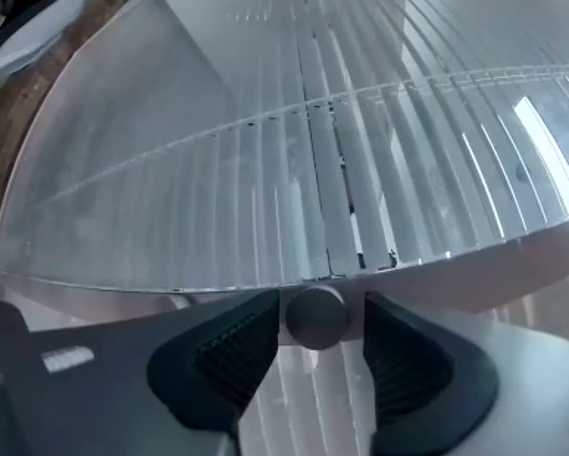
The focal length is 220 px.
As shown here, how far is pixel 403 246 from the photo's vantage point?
13.0 cm

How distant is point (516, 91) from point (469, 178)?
0.113 meters

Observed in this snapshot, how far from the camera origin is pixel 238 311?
78 mm

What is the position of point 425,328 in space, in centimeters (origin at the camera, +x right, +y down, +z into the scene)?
(4.2, 3.3, 6.0)

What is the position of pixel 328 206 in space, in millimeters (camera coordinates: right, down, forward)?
(31, -15, 153)

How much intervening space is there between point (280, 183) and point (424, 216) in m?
0.108

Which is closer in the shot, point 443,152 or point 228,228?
point 443,152

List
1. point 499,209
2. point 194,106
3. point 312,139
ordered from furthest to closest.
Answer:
point 194,106
point 312,139
point 499,209

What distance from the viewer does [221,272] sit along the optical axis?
0.546ft

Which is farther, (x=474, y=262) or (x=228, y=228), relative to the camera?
(x=228, y=228)

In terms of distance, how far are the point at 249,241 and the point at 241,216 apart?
0.86 inches

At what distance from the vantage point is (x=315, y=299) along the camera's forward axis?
119 mm

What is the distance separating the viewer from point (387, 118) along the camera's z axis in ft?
0.495

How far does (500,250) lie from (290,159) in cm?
15.9

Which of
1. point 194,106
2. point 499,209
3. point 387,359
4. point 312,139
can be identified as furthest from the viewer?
point 194,106

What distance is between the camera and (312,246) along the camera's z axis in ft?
0.495

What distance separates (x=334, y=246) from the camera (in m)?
0.147

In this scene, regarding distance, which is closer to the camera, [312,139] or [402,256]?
[402,256]

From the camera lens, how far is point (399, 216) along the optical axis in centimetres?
13.4

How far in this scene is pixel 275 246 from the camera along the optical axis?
15.8cm

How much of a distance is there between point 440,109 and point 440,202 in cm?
8.2

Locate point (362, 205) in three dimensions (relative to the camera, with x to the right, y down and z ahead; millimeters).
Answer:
(53, -15, 146)

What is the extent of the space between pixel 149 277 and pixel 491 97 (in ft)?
1.116
